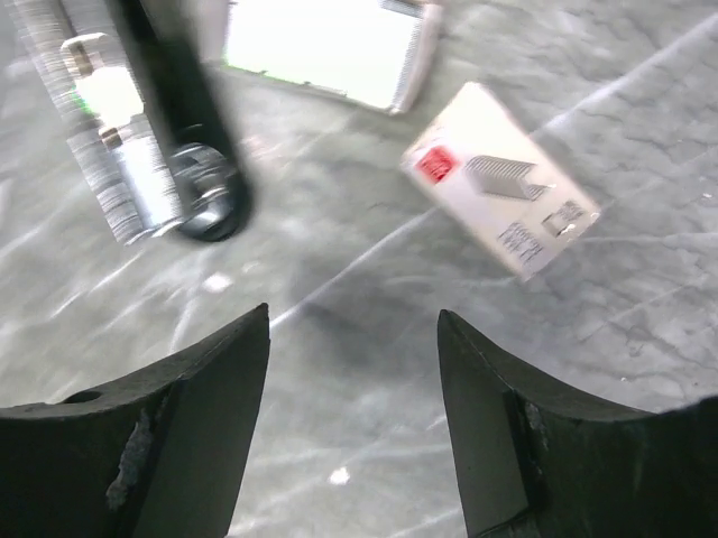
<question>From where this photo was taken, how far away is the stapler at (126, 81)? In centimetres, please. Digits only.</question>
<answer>12.1</answer>
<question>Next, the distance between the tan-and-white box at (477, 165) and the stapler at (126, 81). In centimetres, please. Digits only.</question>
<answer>10.1</answer>
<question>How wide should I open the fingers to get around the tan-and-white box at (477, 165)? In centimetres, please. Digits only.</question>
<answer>3.1</answer>
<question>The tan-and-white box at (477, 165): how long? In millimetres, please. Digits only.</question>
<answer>56</answer>
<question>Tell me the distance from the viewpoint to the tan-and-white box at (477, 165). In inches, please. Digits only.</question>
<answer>5.0</answer>
